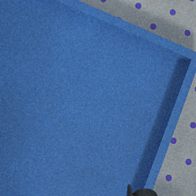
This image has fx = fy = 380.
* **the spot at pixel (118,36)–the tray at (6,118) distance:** 116 millimeters.
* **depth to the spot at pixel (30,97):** 306 millimeters.
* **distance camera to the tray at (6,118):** 302 millimeters.
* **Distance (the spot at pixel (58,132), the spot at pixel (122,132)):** 54 millimeters.
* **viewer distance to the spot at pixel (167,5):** 339 millimeters.
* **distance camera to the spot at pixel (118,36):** 325 millimeters.
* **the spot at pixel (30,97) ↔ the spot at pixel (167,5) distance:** 143 millimeters.
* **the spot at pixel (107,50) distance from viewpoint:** 322 millimeters.
